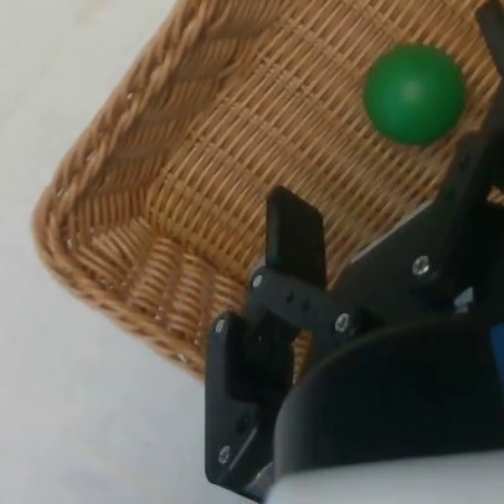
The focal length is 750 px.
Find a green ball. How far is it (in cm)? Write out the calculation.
Pixel: (415, 85)
Endpoints: (364, 94), (464, 94)
Span in pixels = 464 - 364 = 100 px
Real span: about 4.5 cm
Distance = focal length * real span / span in pixels = 750 * 4.5 / 100 = 33.8 cm
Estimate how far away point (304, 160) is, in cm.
37.6
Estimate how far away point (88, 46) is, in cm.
37.5
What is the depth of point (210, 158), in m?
0.378
